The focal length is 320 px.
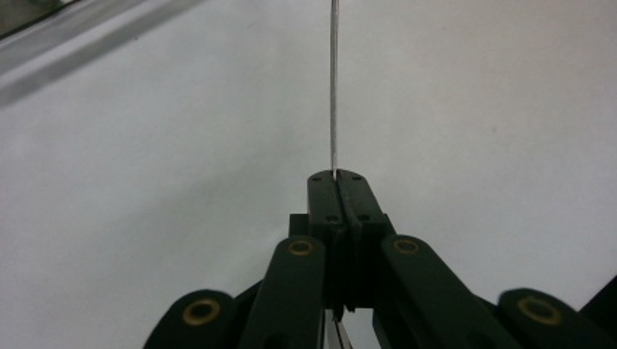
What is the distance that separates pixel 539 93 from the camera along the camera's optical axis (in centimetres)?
15.8

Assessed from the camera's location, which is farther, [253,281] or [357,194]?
[253,281]

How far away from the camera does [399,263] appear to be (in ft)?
0.217

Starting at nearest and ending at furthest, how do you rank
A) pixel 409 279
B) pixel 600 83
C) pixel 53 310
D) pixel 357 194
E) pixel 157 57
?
pixel 409 279 → pixel 357 194 → pixel 53 310 → pixel 157 57 → pixel 600 83

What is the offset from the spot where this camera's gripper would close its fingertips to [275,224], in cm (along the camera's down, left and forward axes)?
(1.4, 2.3, 2.0)

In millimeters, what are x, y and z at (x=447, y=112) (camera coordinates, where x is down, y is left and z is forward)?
(-30, -67, 151)

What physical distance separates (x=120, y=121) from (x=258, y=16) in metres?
0.078

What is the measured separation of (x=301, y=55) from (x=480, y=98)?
9.0 cm

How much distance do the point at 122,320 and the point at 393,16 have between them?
180 millimetres

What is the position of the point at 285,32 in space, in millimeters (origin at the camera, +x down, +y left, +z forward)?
(-67, 11, 148)

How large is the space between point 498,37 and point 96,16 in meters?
0.192

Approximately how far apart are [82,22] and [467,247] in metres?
0.197

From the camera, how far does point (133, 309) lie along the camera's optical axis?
12.2cm

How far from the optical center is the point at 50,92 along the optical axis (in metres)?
0.131

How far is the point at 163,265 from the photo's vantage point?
126mm

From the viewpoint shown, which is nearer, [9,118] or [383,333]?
[383,333]

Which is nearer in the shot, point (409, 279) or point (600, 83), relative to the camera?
point (409, 279)

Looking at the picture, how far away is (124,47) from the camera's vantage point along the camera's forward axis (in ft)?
0.450

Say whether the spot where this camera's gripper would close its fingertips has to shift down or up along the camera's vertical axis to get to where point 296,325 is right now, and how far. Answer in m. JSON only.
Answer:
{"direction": "down", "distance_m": 0.016}

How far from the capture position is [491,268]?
0.465 feet

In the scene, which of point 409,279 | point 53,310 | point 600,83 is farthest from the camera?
point 600,83

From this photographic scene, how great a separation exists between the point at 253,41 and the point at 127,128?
6.7 cm

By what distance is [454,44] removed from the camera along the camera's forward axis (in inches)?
6.19

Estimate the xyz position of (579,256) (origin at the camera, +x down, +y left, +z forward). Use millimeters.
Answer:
(39, -128, 148)

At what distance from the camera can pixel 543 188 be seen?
0.151 metres

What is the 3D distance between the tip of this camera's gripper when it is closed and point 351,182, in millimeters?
16

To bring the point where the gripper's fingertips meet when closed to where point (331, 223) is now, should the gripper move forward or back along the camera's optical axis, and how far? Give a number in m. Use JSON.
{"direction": "back", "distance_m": 0.033}
